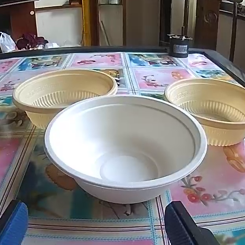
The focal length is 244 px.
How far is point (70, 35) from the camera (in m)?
2.395
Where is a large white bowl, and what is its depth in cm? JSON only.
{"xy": [125, 146], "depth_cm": 28.1}
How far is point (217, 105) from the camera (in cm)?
34.8
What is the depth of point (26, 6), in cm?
217.8
